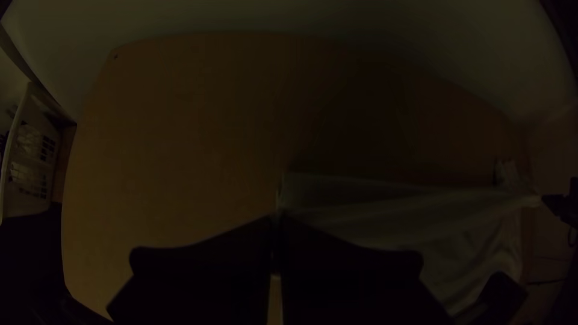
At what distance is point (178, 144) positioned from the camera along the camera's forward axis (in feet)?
0.64

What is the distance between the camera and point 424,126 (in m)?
0.23

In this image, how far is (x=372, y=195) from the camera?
0.595 ft

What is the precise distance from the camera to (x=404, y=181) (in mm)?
204

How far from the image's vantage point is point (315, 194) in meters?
0.18

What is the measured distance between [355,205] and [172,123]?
201 millimetres

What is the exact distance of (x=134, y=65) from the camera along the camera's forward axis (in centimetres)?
22.0

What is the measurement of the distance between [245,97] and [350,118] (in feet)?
0.39

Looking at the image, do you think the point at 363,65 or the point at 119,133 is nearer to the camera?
the point at 119,133

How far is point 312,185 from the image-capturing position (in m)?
0.18

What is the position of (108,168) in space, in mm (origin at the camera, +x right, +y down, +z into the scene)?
(-190, 4, 179)

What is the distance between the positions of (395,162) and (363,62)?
149mm

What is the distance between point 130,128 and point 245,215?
0.542 feet

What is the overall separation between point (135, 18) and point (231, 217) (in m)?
0.33

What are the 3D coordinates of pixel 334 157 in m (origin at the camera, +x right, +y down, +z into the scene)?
(0.059, -0.008, 0.206)

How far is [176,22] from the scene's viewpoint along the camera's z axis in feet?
0.76

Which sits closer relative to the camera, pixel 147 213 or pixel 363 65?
pixel 147 213

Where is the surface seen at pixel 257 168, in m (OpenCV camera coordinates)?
(-0.017, 0.004, 0.195)

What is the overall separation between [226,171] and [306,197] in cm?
7.7

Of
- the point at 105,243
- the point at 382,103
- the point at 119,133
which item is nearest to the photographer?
the point at 105,243

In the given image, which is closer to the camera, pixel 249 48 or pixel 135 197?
pixel 135 197

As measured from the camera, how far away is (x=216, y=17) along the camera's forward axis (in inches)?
9.26

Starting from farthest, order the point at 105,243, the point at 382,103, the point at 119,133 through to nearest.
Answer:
1. the point at 382,103
2. the point at 119,133
3. the point at 105,243
